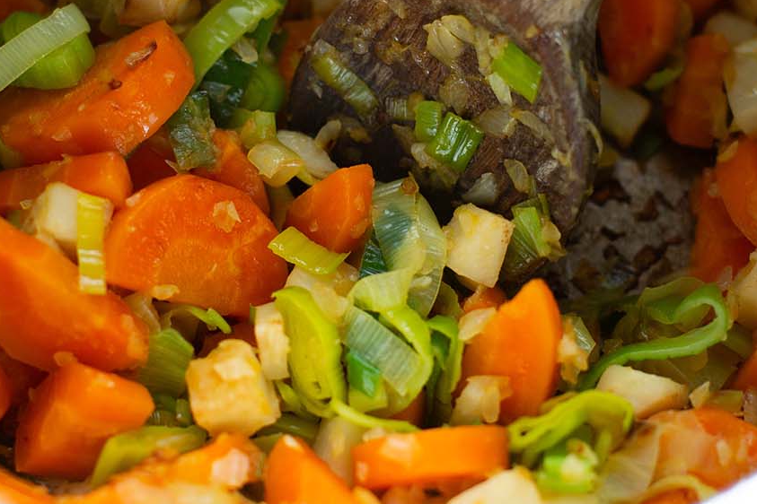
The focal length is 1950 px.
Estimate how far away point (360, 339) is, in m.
0.30
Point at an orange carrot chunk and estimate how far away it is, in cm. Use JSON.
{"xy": [100, 99], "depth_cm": 32.0}
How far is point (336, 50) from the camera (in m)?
0.33
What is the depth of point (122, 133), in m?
0.32
